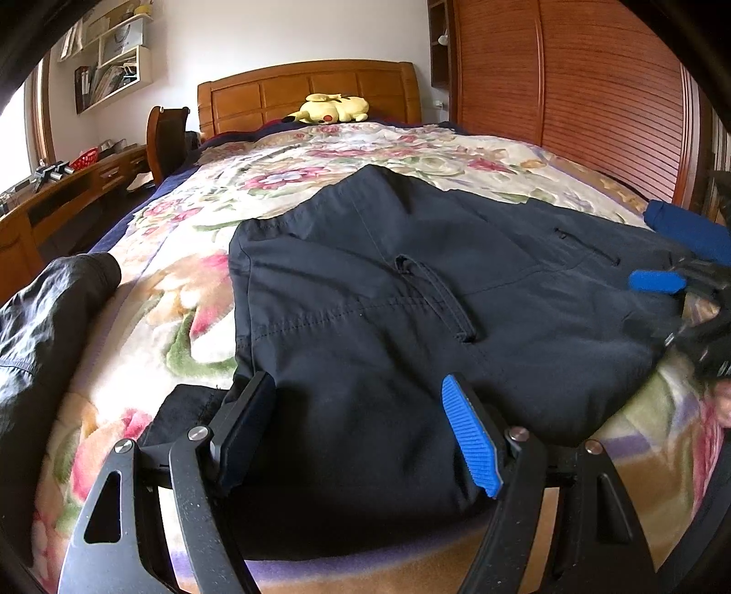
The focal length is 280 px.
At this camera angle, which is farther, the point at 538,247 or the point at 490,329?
the point at 538,247

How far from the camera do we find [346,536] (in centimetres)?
8.1

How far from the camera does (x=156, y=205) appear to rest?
54.9 cm

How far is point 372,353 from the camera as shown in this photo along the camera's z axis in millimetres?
144

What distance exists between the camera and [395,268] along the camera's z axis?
19.8 centimetres

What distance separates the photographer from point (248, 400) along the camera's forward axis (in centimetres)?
9.2

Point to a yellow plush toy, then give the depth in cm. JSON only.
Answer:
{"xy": [331, 108], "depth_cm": 123.9}

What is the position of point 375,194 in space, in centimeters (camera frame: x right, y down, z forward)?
(1.6, -10.3, 24.4)

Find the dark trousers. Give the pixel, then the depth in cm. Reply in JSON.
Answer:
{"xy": [411, 311], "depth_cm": 16.5}

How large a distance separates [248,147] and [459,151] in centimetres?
94.5

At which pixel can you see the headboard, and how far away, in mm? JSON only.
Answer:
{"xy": [311, 87], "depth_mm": 1301}

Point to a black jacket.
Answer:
(41, 320)

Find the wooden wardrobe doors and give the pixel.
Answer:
(571,101)

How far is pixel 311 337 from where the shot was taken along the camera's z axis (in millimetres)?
154

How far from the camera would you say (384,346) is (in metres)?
0.147

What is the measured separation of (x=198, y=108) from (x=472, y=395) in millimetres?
1921

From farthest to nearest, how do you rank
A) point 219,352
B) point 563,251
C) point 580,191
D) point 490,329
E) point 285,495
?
point 580,191, point 563,251, point 219,352, point 490,329, point 285,495

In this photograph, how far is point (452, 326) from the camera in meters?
0.158

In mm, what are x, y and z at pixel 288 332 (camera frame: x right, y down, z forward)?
(-40, 14, 157)

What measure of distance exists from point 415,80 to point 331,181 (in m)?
1.626

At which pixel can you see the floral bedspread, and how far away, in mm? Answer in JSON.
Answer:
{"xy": [192, 274], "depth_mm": 261}

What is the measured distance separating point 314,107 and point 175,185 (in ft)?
3.024

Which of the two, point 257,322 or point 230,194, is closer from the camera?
point 257,322
